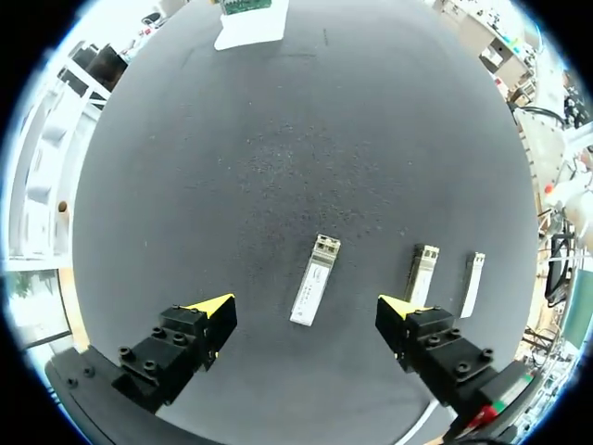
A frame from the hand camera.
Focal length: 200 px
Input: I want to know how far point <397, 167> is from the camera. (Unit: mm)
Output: 126 mm
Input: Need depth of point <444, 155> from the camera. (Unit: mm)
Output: 128 mm
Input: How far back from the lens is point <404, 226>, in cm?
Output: 12.2 cm
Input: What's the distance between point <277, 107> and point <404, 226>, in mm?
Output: 128 mm
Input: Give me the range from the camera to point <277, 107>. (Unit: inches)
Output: 5.1 in
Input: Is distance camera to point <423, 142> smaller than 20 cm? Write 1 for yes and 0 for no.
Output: 1
